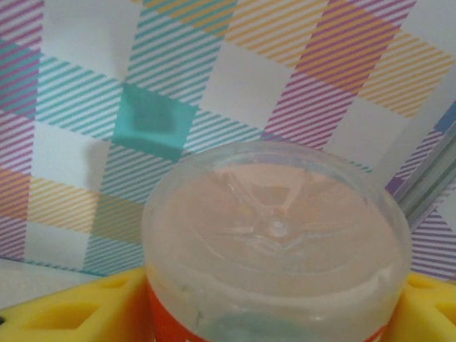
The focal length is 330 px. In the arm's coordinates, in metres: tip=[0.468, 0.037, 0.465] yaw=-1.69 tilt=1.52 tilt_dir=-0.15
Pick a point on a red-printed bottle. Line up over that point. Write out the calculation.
Red-printed bottle: pixel (278, 249)
Going straight down, the gripper lands at: (267, 284)
Gap right in the image: about -0.009 m (as if seen from straight overhead; perspective puts the point's pixel right of the landing spot)
Gap up in the image: about -0.012 m (as if seen from straight overhead; perspective puts the point's pixel above the landing spot)
Image right, in the arm's axes = (cos(yaw), sin(yaw)) = (cos(-1.69), sin(-1.69)) = (-0.119, -0.993)
Image up, in the arm's axes = (-sin(yaw), cos(yaw)) = (0.993, -0.119)
Move = gap right * image right + gap up * image up = -0.009 * (-0.119, -0.993) + (-0.012) * (0.993, -0.119) = (-0.011, 0.010) m
Target = tip + move = (0.468, 0.037) + (-0.011, 0.010) = (0.457, 0.047) m
Length of the move = sqrt((-0.011)^2 + 0.010^2) = 0.015 m
Lined up already (within 0.02 m)? 0.015 < 0.02, so yes
